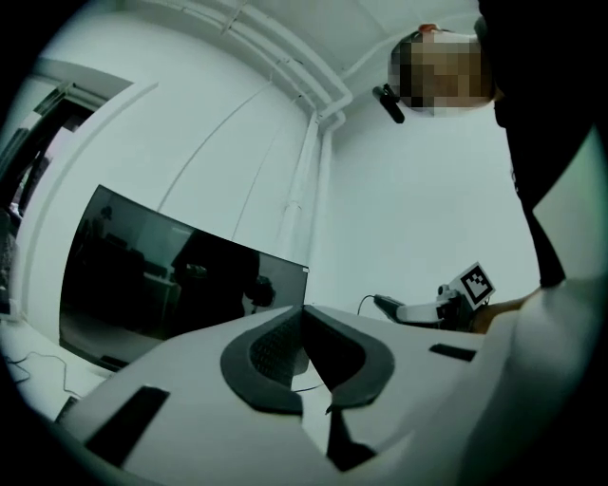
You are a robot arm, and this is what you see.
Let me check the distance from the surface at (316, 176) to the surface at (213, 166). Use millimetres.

739mm

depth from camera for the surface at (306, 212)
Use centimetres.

88.6cm

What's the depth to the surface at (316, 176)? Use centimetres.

104.9cm

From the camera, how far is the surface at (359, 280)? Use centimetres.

82.5cm

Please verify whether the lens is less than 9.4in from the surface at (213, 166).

No

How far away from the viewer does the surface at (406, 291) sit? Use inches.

24.4in

